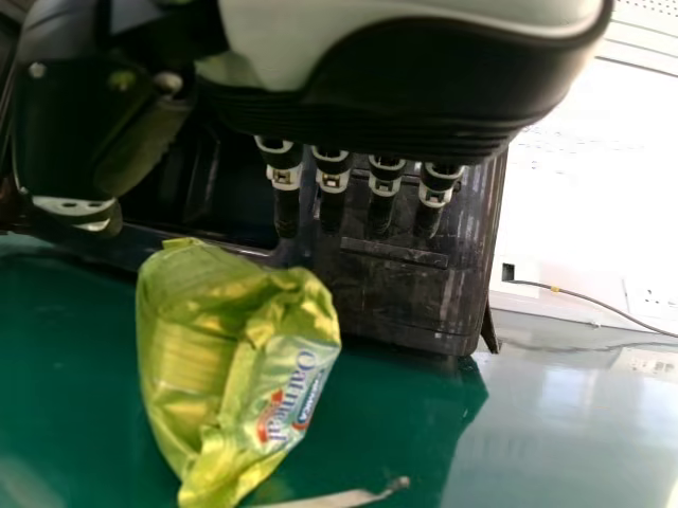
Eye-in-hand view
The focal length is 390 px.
Point (284, 396) lies at roughly 8.8 cm from the camera.
A string stretched from point (314, 334) to point (402, 316) would measure 12.9 cm.
The range from the camera to point (565, 292) is 66.4 cm.
Seen from the camera, point (402, 316) lies at a depth of 21.3 cm.
